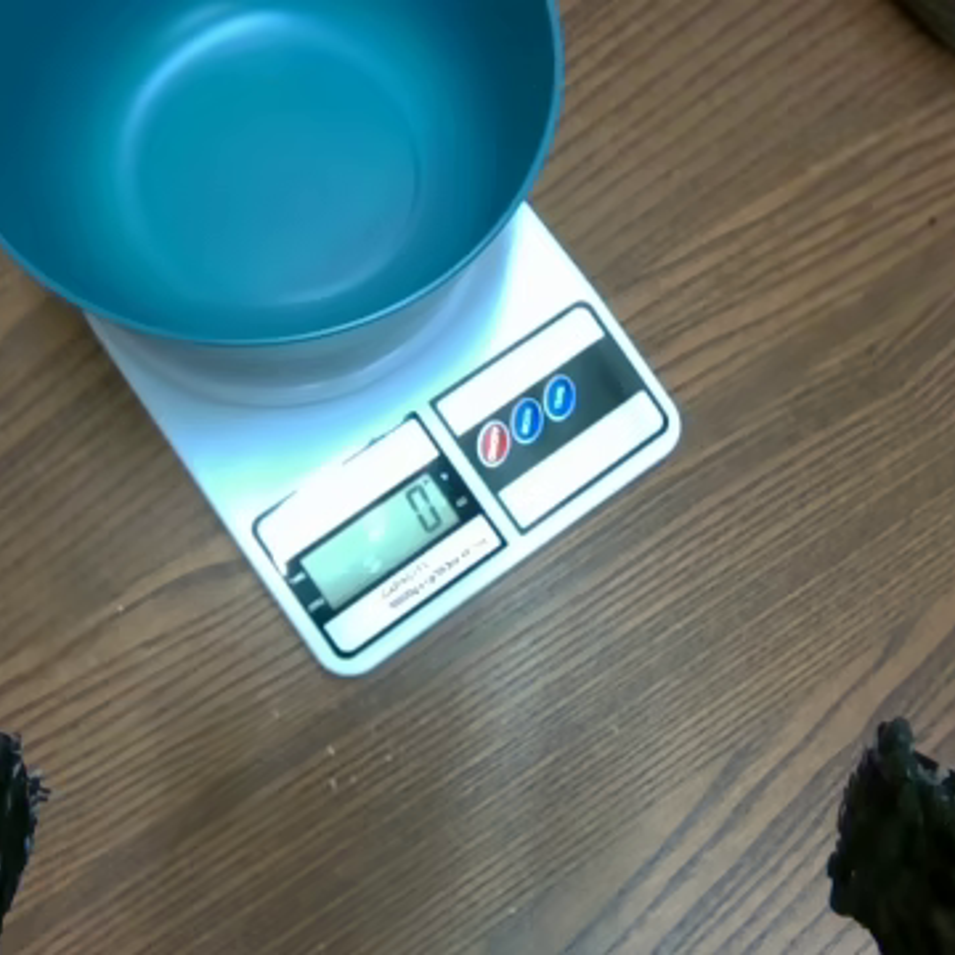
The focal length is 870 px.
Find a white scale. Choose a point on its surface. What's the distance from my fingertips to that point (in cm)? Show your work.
Where the fingertips would meet: pixel (443, 784), depth ≈ 9.5 cm
White scale: pixel (399, 468), depth ≈ 29.4 cm
Forward = object depth - fingertip depth = 29.4 - 9.5 = 19.9 cm
Right of the fingertips ≈ -1.7 cm
Down from the fingertips ≈ -3.8 cm
Total distance = √(forward² + right² + down²) = √(19.9² + (-1.7)² + (-3.8)²) = 20.3 cm
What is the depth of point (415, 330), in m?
0.285
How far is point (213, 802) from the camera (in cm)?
28.9
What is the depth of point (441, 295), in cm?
27.9
